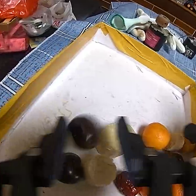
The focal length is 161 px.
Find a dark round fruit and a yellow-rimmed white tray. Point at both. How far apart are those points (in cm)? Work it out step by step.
Dark round fruit: pixel (83, 134), depth ≈ 14.8 cm
Yellow-rimmed white tray: pixel (145, 57), depth ≈ 29.1 cm
Offset in the image plane ≈ 14.3 cm
Depth offset = 29.1 - 14.8 = 14.3 cm
Straight-line distance = √(offset in the image plane² + depth offset²) = √(14.3² + 14.3²) = 20.2 cm
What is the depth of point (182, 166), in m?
0.066
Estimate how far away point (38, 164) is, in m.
0.073
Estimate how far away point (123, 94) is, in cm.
23.4
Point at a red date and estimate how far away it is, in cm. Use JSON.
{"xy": [126, 186], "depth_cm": 12.6}
